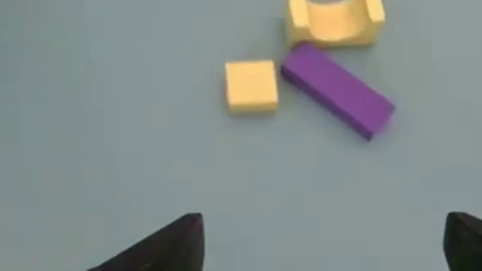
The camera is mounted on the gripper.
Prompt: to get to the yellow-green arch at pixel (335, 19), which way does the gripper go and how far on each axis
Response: 2.6 cm to the right, then 3.8 cm up, then 21.1 cm forward

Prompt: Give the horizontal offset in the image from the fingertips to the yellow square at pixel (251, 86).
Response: 2.9 cm to the left

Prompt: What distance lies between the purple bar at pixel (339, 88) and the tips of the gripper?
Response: 18.0 cm

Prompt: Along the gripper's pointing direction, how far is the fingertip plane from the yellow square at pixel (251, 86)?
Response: 17.5 cm

